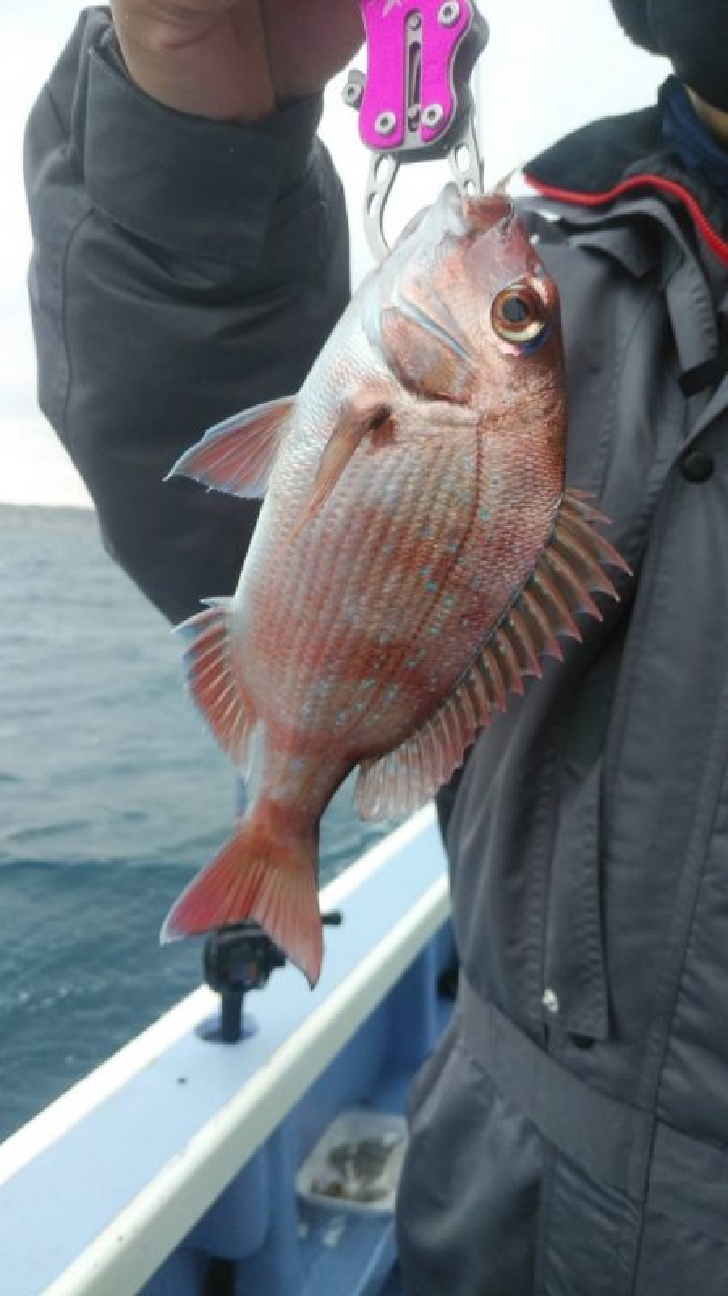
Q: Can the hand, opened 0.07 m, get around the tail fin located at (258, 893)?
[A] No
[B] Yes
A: B
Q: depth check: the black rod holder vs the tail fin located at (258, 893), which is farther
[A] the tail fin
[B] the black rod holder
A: B
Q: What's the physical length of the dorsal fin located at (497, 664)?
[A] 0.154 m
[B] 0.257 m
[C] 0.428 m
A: A
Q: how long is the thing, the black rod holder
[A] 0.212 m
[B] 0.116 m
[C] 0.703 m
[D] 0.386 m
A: B
